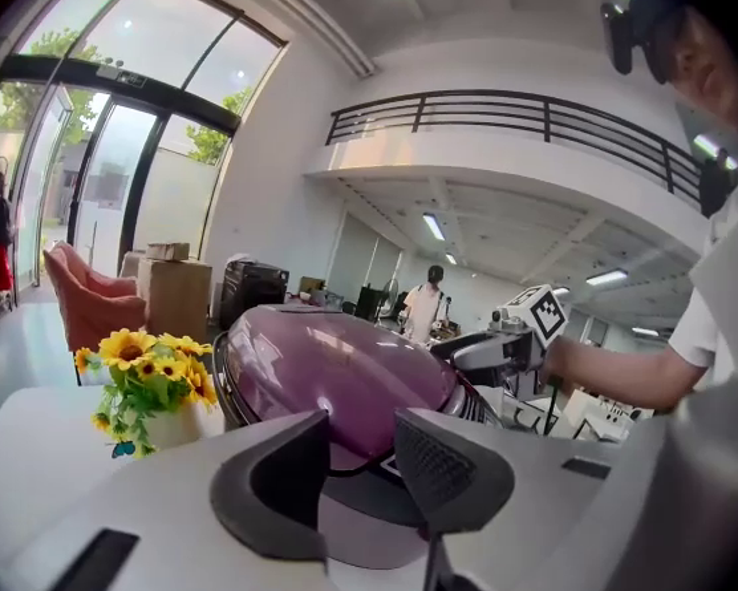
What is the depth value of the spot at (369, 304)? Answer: 478.4 cm
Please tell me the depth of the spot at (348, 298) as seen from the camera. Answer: 505.5 cm
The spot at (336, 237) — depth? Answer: 401.7 cm
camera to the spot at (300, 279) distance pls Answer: 358.9 cm
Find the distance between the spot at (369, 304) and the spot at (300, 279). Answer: 182.4 cm
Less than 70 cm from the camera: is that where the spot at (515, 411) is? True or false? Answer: false
